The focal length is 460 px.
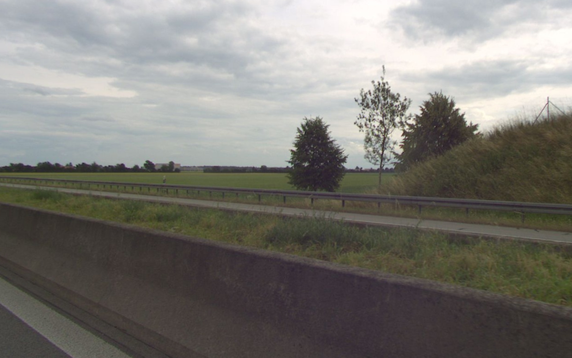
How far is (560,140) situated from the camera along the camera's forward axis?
1969 cm

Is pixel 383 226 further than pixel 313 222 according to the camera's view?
No

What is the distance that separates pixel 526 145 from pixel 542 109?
3.73m

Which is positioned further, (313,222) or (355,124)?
(355,124)

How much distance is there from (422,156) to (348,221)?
19701 mm

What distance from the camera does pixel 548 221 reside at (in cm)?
1387

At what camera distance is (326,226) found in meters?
13.3

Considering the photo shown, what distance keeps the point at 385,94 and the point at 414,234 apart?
55.5 ft

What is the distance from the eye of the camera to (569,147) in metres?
19.1

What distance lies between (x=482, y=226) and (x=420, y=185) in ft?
27.6

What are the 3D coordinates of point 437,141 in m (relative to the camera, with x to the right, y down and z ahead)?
(11.40, -2.76, 33.53)

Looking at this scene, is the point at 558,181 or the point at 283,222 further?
the point at 558,181

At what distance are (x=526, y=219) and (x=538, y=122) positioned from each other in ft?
26.4

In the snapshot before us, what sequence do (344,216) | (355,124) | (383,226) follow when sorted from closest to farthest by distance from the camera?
1. (383,226)
2. (344,216)
3. (355,124)

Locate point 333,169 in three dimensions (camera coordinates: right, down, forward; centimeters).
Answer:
(389, -77, 3681)

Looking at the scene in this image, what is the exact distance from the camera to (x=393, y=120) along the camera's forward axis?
26570 millimetres

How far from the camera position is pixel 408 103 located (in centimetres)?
2667

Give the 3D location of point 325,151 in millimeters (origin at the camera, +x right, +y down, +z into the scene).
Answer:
(3266, -2143, 36724)

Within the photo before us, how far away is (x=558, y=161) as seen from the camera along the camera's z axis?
1856 cm

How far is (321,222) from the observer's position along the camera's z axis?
1493 centimetres

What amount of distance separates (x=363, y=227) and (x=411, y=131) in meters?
24.8

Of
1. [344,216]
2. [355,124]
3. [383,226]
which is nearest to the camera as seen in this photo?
[383,226]

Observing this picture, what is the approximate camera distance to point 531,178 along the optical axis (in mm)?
19146
